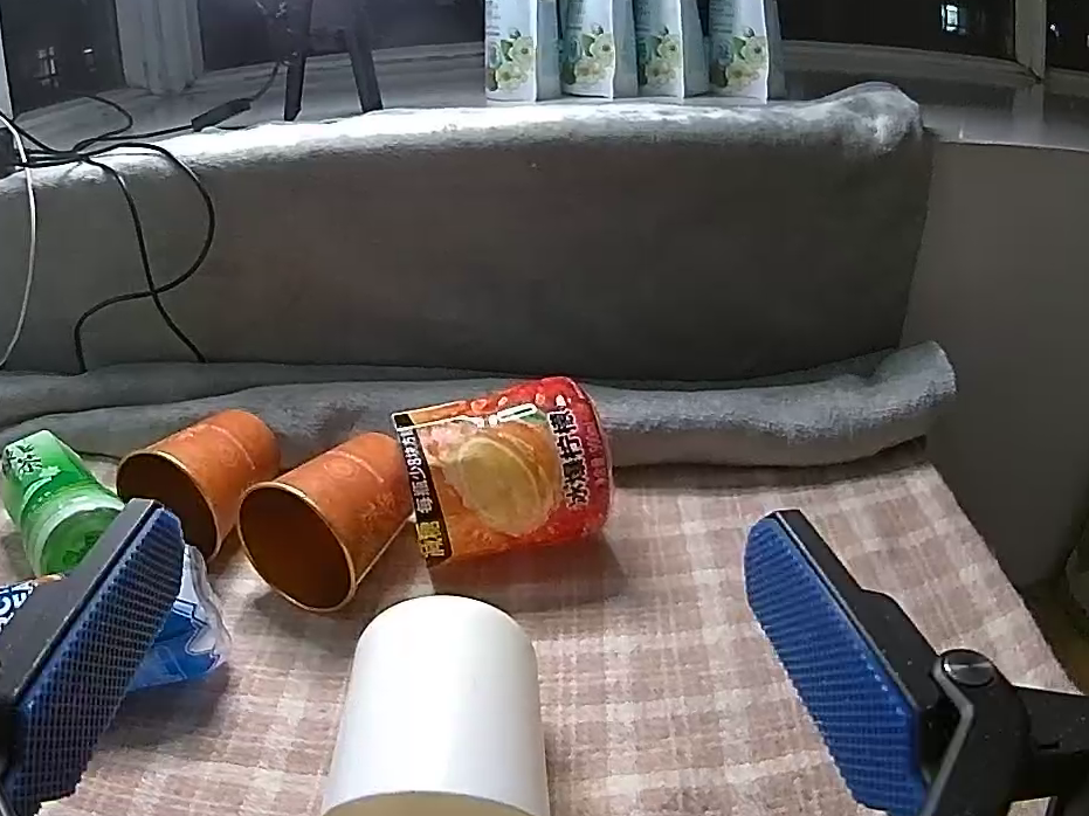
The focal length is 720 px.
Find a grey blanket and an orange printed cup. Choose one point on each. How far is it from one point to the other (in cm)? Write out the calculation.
Grey blanket: at (853, 409), depth: about 37.4 cm
Orange printed cup: at (308, 557), depth: about 34.5 cm
Difference in the image plane: about 31.4 cm
Depth difference = 37.4 - 34.5 = 2.9 cm
Distance = sqrt(difference in the image plane^2 + depth difference^2) = sqrt(31.4^2 + 2.9^2) = 31.5 cm
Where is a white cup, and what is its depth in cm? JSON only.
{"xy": [438, 794], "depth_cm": 16.7}
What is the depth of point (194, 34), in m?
1.153
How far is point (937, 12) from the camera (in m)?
1.012
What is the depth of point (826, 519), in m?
0.348
